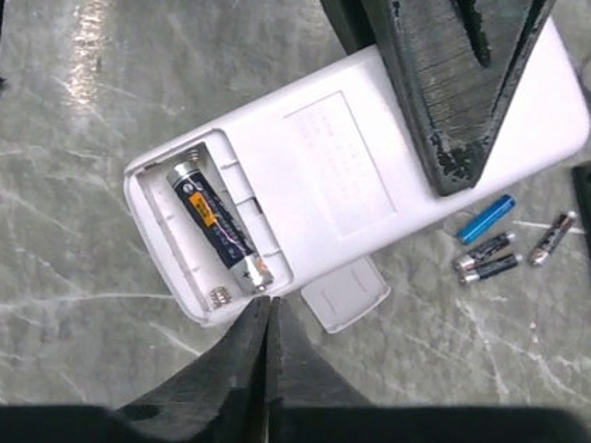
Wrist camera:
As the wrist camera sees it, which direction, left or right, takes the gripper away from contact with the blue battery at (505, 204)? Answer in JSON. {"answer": "left"}
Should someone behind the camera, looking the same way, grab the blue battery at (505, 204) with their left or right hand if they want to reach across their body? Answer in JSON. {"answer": "left"}
